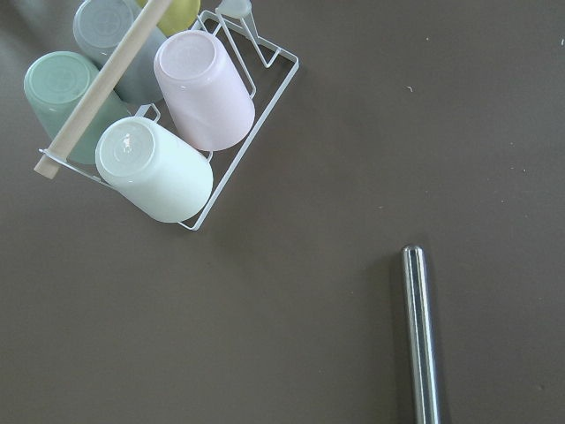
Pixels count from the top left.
Does the camera see the steel muddler @ 422,335 from a shorter distance than point 47,129? No
How far into the scene is point 552,352, counting from the camera? I'd say 40.8 centimeters.
How far apart are point 235,155 and the steel muddler @ 422,335 in real space, point to point? About 27.5 centimeters, straight-line.
How far into the scene is point 539,394, counting from the camera? Point 539,394 sits about 40.4 centimeters away.
What is the depth value of point 215,91? I'd say 32.2 centimeters.
How much is the distance from point 110,276 to point 539,394? Somewhere around 46.5 centimeters.
How distant is point 510,347 from point 47,129? ~47.4 centimeters
What's the range from the camera to point 110,276? Point 110,276 sits about 46.3 centimeters away.
